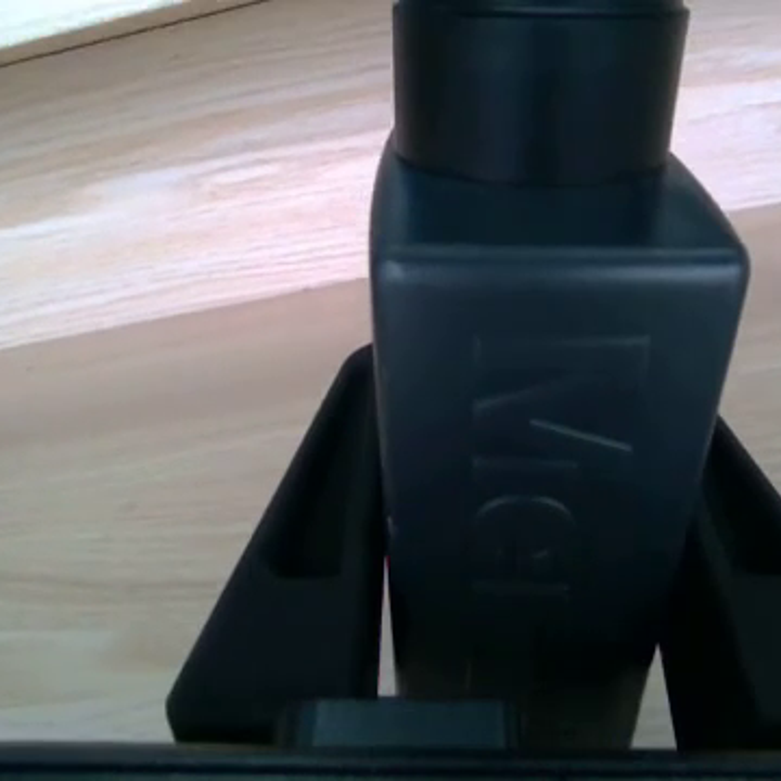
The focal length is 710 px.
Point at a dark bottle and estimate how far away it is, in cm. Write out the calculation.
Position in the image: (558, 270)
Edges: (378, 373), (723, 373)
Size in pixels = 723 - 378 = 345 px
Physical size ~ 3.3 cm
Distance = focal length * physical size / size in pixels = 710 * 3.3 / 345 = 6.8 cm
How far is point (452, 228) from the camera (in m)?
0.065
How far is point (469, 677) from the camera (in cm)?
9.1
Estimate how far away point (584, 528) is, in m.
0.078
